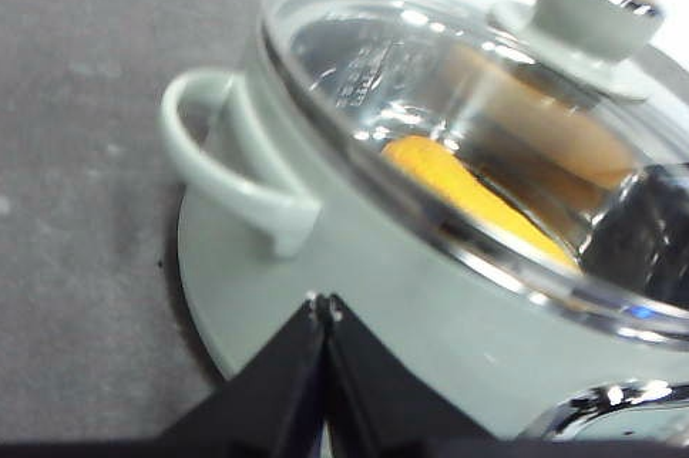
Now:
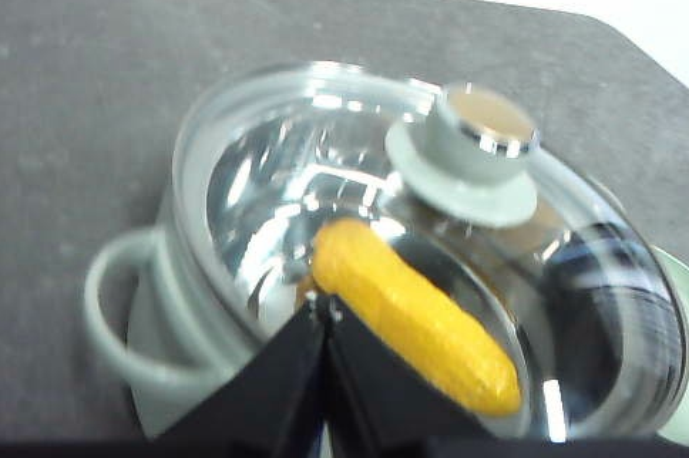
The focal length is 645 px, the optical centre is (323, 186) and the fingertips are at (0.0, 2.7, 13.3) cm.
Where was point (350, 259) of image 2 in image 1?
[421, 168]
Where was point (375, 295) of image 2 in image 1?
[443, 196]
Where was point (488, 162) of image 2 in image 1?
[615, 17]
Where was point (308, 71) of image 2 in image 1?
out of view
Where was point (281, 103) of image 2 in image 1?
[369, 6]
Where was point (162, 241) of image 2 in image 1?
[243, 83]
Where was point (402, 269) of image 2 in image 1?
[472, 182]
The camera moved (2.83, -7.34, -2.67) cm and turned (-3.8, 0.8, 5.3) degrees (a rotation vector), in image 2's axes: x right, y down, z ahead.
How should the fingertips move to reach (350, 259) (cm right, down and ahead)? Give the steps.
In image 1: (421, 168)
Lens distortion: small
Corrected for the turn = (421, 168) rotated by (3.8, -0.8, -5.3) degrees = (408, 117)
Shift in y = 117 - 259 = -142 px
Pixels from centre = 117 - 186 = -69 px
Depth = (focal length × move down - pixels from centre × move ahead) / shift = (645 × (-7.34) - (-69) × (-2.67)) / (-142) = (-4734.3 - 184.23) / (-142) = -4918.53 / (-142) = 34.6 cm
Right of the camera = (x - centre x) × depth / focal length = (350 - 323) × 34.6 / 645 = 1.4 cm
Down from the camera = (y - centre y) × depth / focal length = (259 - 186) × 34.6 / 645 = 3.9 cm
From the fingertips = (right, down, depth) - fingertips = (1.4, 3.9, 34.6) - (0.0, 2.7, 13.3) = (1.4, 1.2, 21.3) cm
Would the fingertips close on that exact spot? no
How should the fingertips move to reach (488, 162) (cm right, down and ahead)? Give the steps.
In image 1: (615, 17)
Lens distortion: small
Corrected for the turn = (615, 17) rotated by (3.8, -0.8, -5.3) degrees = (591, -55)
Shift in y = -55 - 162 = -217 px
Pixels from centre = -55 - 186 = -241 px
Depth = (focal length × move down - pixels from centre × move ahead) / shift = (645 × (-7.34) - (-241) × (-2.67)) / (-217) = (-4734.3 - 643.47) / (-217) = -5377.77 / (-217) = 24.8 cm
Right of the camera = (x - centre x) × depth / focal length = (488 - 323) × 24.8 / 645 = 6.3 cm
Down from the camera = (y - centre y) × depth / focal length = (162 - 186) × 24.8 / 645 = -0.9 cm
From the fingertips = (right, down, depth) - fingertips = (6.3, -0.9, 24.8) - (0.0, 2.7, 13.3) = (6.3, -3.6, 11.5) cm
Would the fingertips close on that exact spot? no
